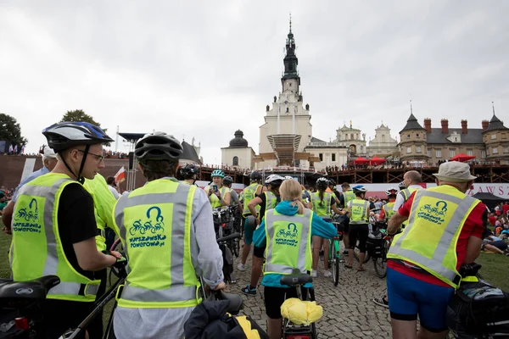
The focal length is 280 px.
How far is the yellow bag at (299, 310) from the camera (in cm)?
247.9
